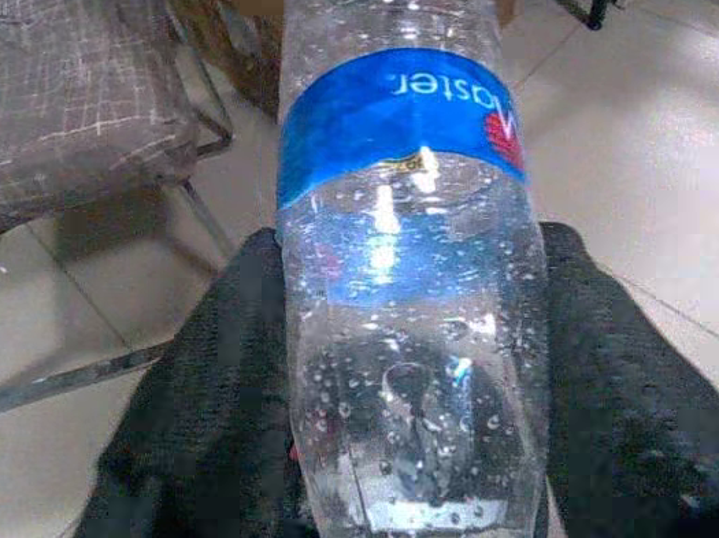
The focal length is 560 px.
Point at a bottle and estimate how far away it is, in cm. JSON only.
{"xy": [407, 226], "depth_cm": 7.6}
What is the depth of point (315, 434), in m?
0.072
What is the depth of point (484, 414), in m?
0.069
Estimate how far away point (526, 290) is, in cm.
7.6
